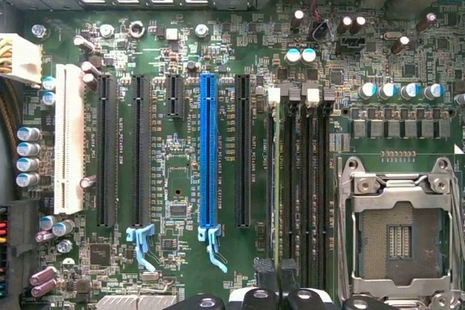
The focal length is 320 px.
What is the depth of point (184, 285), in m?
0.195
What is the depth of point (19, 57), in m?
0.178
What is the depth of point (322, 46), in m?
0.199
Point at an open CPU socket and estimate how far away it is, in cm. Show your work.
Pixel: (399, 232)
Edge pixels: (338, 240), (463, 241)
Size in the image = √((463 − 338)² + (241 − 240)²) = 125 px
Real size ≈ 7.7 cm
Distance from the camera = focal length × real size / size in the image = 320 × 7.7 / 125 = 19.7 cm
